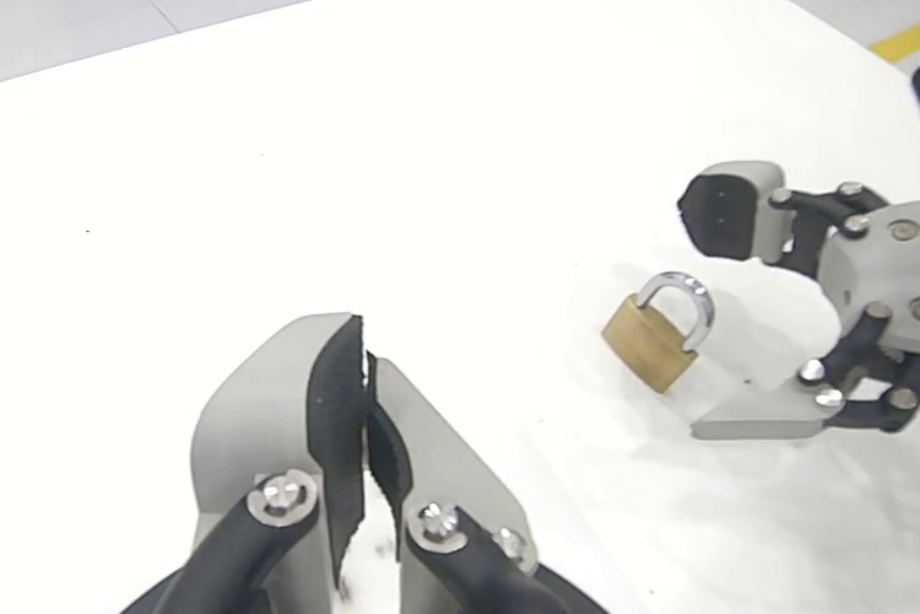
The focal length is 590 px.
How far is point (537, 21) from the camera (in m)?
0.48
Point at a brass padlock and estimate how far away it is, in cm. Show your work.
Position in the image: (640, 334)
Opposite edges: (635, 295), (697, 356)
Apparent span = sqrt((697 - 635)^2 + (356 - 295)^2) = 87 px
Actual span: about 4.1 cm
Depth = focal length * actual span / apparent span = 590 * 4.1 / 87 = 27.8 cm
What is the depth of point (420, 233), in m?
0.35
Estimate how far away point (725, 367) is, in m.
0.32
